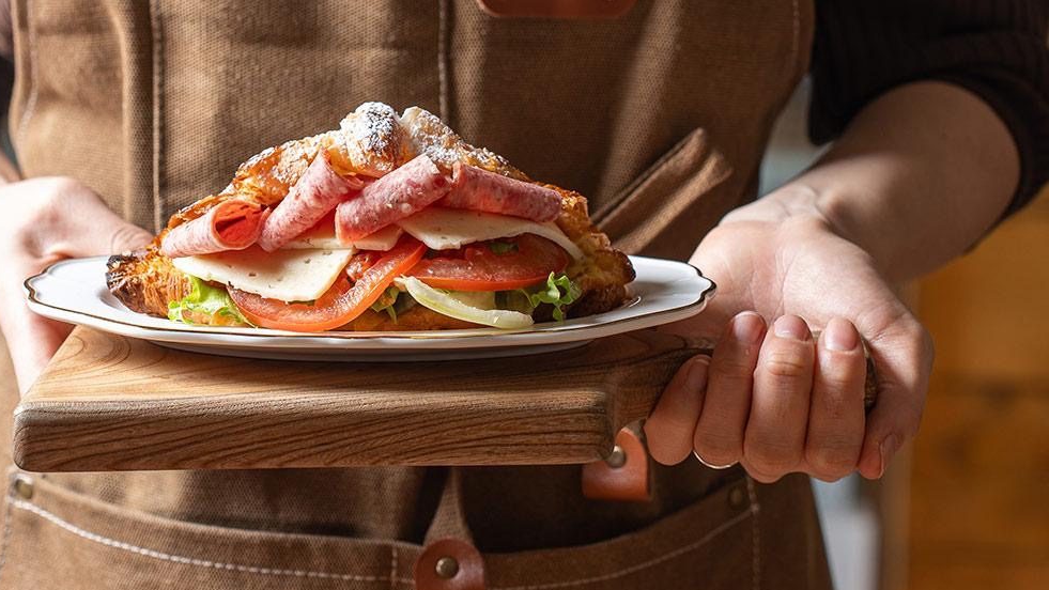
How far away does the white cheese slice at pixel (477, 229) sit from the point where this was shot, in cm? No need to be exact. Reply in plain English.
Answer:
Its depth is about 82 cm.
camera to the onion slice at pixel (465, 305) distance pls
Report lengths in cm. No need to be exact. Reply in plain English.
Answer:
Somewhere near 80 cm.
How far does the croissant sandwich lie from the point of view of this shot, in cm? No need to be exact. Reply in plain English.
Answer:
Depth: 82 cm.
